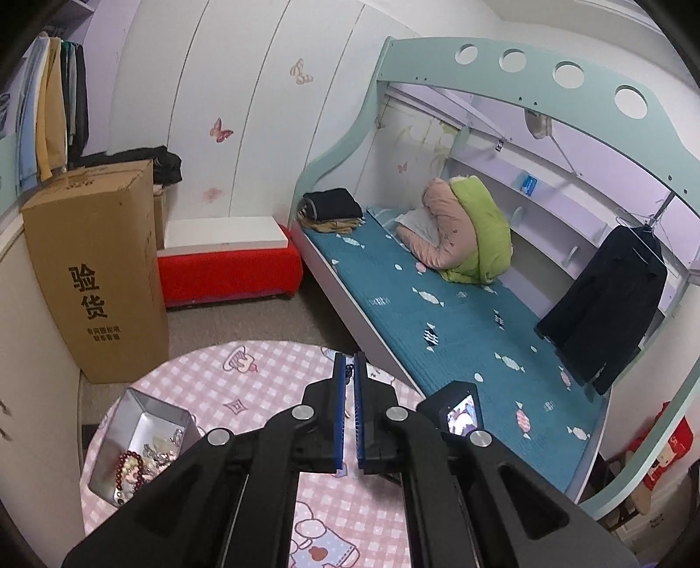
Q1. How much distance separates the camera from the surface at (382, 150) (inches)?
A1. The surface at (382, 150) sits about 61.9 inches away.

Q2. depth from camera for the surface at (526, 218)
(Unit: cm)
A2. The depth is 143.5 centimetres.

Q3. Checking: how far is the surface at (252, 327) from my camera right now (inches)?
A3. The depth is 52.0 inches.

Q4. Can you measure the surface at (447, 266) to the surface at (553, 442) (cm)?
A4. Best guess: 104.4 centimetres.

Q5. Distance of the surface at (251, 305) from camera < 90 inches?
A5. yes

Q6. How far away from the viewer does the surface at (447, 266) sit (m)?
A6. About 1.415 metres.

